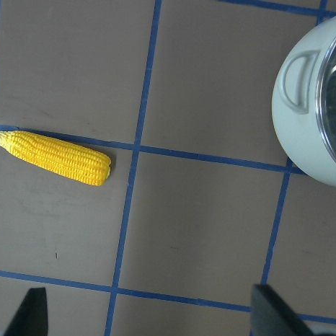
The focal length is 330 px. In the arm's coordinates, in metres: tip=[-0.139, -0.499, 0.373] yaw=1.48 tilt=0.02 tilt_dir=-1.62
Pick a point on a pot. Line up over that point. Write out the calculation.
Pot: at (301, 137)
Spot straight below the gripper: (133, 185)
Gap right in the picture: about 0.215 m
Gap up in the picture: about 0.074 m
Picture right, in the arm's axes = (cos(yaw), sin(yaw)) = (cos(1.48), sin(1.48)) = (0.091, 0.996)
Picture up, in the arm's axes = (-sin(yaw), cos(yaw)) = (-0.996, 0.091)
Move = gap right * picture right + gap up * picture up = 0.215 * (0.091, 0.996) + 0.074 * (-0.996, 0.091) = (-0.054, 0.221) m
Target = tip + move = (-0.139, -0.499) + (-0.054, 0.221) = (-0.193, -0.278) m
Length of the move = sqrt((-0.054)^2 + 0.221^2) = 0.228 m
Lined up before moving (within 0.02 m)? 0.228 >= 0.02, so no
